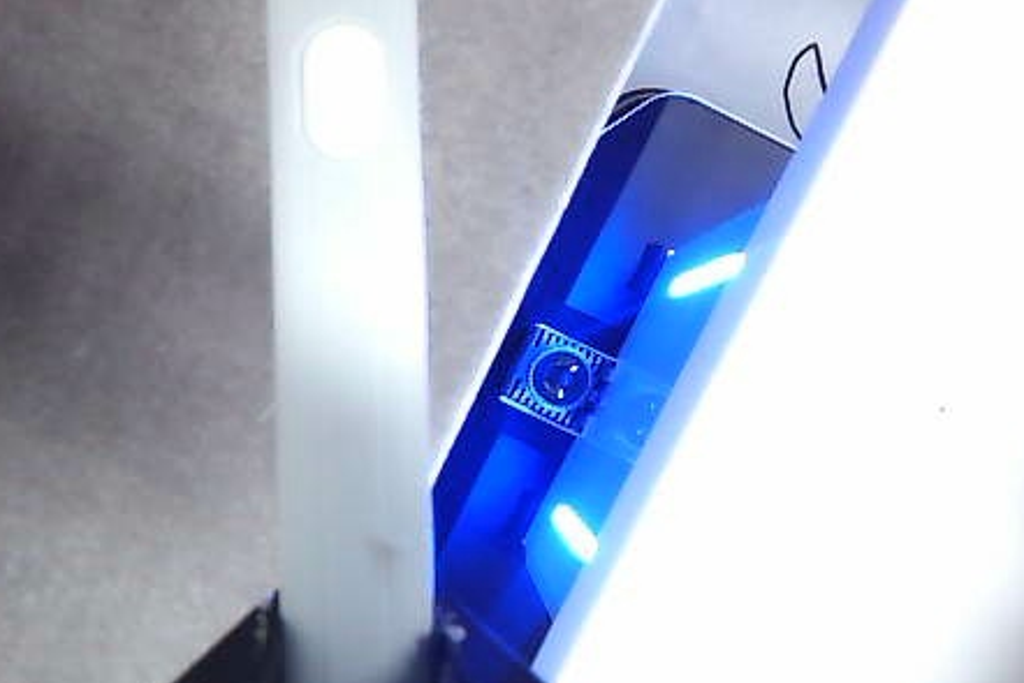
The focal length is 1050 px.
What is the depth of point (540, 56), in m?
0.252
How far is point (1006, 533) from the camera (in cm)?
26.7
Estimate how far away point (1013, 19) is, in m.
0.250
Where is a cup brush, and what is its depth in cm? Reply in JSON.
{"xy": [346, 448], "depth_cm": 11.6}
